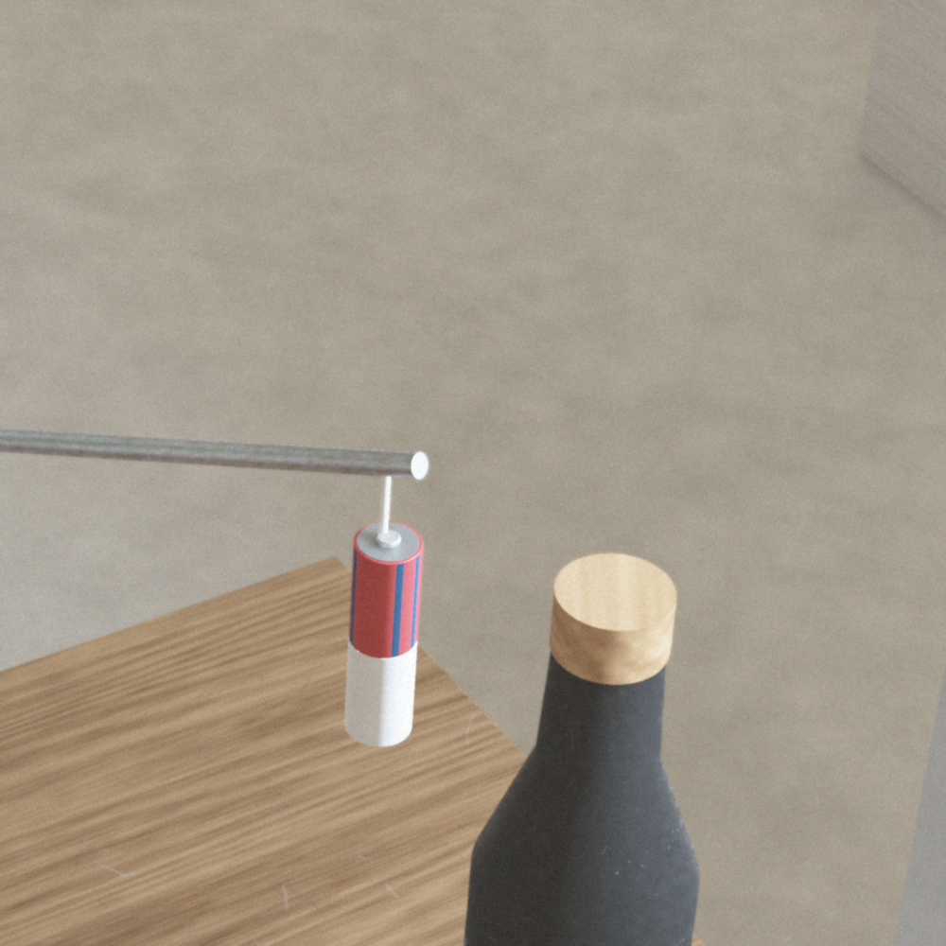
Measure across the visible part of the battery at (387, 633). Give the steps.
Actual span ≈ 1.4 cm
Edges: (349, 632), (416, 635)
Apparent span = sqrt((416 - 349)^2 + (635 - 632)^2) = 67 px
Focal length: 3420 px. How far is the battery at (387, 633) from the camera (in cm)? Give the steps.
Distance from the camera = focal length * actual span / apparent span = 3420 * 1.4 / 67 = 71.5 cm
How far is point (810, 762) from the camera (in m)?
2.44
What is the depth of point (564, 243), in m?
2.97
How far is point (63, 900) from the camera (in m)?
1.06
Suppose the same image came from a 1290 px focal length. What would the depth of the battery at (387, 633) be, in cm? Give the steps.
Distance from the camera = focal length * actual span / apparent span = 1290 * 1.4 / 67 = 27.0 cm
